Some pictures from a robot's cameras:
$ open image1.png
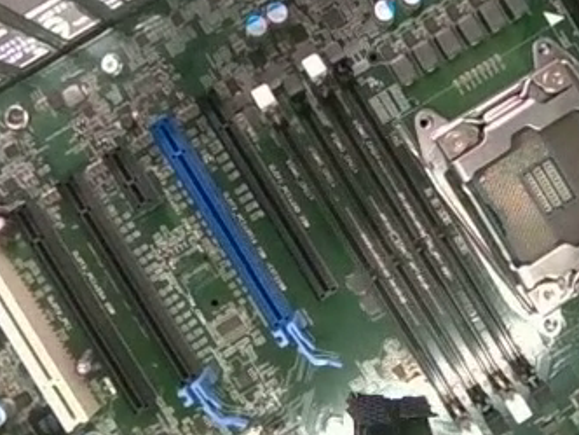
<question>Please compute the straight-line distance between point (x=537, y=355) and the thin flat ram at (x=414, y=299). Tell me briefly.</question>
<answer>My estimate is 55mm.</answer>
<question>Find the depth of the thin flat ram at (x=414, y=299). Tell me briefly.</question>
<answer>268mm or so.</answer>
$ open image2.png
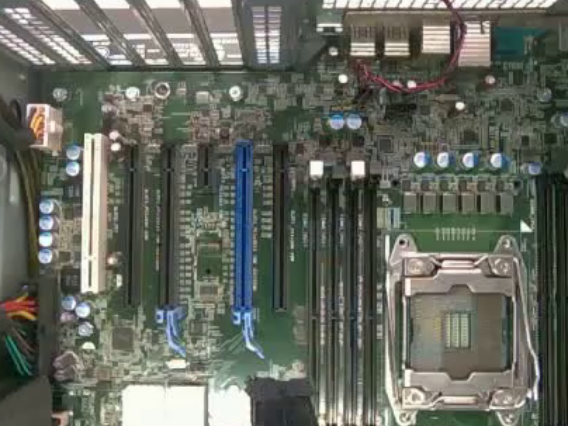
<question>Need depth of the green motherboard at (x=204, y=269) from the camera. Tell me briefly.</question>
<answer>Maybe 307mm.</answer>
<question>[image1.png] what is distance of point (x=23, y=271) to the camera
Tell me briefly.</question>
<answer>274mm or so.</answer>
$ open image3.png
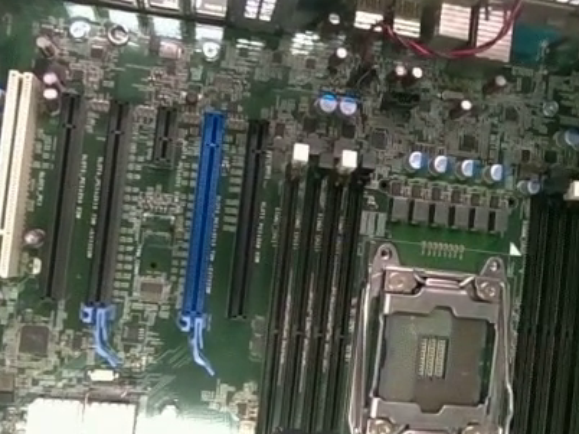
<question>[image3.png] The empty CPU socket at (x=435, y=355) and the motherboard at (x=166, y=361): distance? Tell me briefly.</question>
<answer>I'd say 127mm.</answer>
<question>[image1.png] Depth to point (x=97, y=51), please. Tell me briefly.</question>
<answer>It's about 272mm away.</answer>
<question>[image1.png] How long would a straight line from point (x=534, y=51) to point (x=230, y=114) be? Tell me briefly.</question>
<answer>123mm</answer>
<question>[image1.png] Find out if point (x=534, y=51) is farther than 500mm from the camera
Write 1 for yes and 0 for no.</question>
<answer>0</answer>
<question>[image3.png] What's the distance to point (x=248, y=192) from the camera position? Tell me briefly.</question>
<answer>Looks like 254mm.</answer>
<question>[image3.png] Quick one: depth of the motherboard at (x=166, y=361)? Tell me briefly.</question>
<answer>It's roughly 251mm from the lens.</answer>
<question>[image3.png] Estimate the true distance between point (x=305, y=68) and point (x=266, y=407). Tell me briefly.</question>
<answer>Best guess: 158mm.</answer>
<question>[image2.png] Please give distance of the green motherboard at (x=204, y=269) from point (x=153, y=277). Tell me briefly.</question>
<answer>approx 29mm</answer>
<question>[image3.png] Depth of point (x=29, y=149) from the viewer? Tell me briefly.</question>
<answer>It's about 240mm away.</answer>
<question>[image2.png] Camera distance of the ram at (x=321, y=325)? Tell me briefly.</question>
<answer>Roughly 307mm from the viewpoint.</answer>
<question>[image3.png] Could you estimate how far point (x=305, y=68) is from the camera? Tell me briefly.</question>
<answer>It's about 269mm away.</answer>
